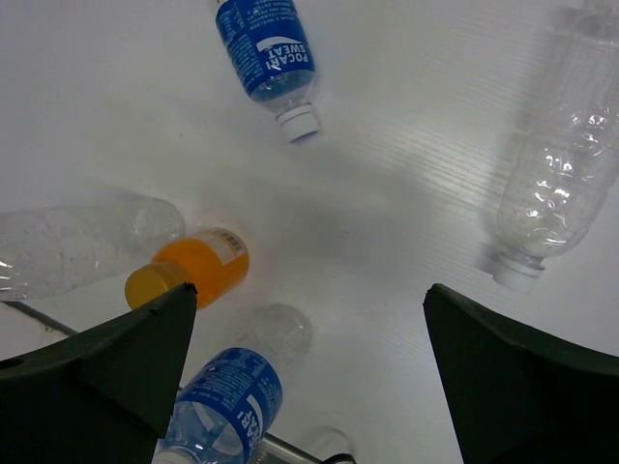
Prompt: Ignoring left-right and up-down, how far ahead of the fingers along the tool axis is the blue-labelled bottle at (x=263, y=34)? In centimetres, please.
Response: 21.4 cm.

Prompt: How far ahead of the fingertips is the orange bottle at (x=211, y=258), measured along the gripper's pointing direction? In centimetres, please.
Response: 11.3 cm.

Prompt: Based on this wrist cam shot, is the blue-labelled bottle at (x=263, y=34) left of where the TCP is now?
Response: Yes.

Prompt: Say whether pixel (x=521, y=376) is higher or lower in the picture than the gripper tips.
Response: Lower.

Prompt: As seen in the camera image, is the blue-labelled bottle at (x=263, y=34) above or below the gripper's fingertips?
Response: Above.

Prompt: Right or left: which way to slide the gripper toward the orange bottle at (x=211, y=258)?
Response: Left.

